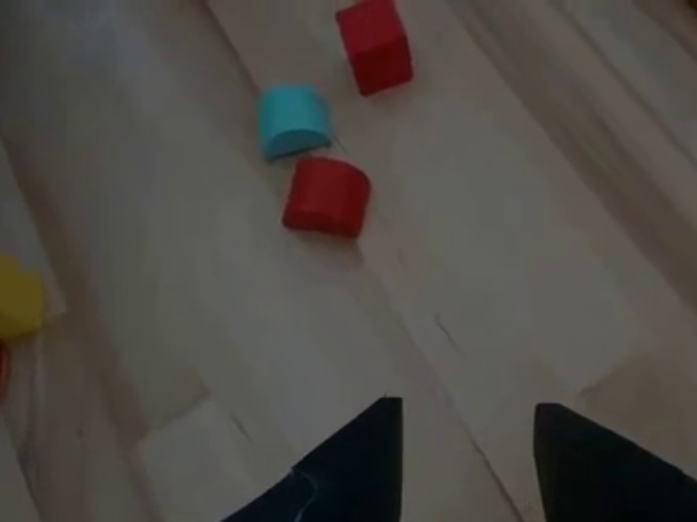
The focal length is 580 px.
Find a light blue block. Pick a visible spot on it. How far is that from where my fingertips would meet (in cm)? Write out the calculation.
Where the fingertips would meet: pixel (475, 421), depth ≈ 10.9 cm
Light blue block: pixel (295, 130), depth ≈ 28.5 cm
Ahead = object depth - fingertip depth = 28.5 - 10.9 = 17.6 cm
Right of the fingertips ≈ -7.2 cm
Down from the fingertips ≈ -11.3 cm
Straight-line distance = sqrt(ahead^2 + right^2 + down^2) = sqrt(17.6^2 + (-7.2)^2 + (-11.3)^2) = 22.1 cm
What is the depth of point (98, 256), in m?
0.29
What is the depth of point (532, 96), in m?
0.30
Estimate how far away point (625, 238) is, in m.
0.27
